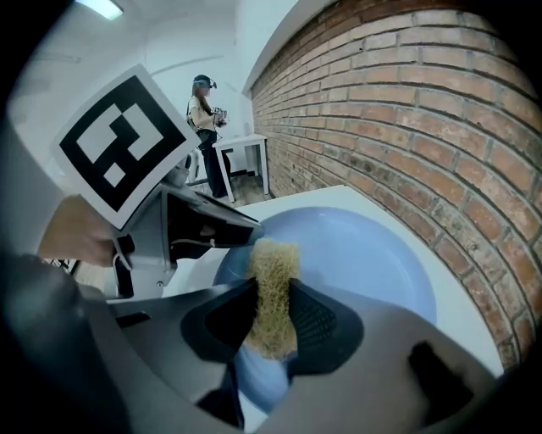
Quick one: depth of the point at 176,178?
The estimated depth of the point at 176,178 from the camera is 7.5 cm.
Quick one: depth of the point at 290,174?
The estimated depth of the point at 290,174 from the camera is 98.2 cm.
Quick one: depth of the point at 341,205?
The estimated depth of the point at 341,205 from the camera is 26.2 cm.
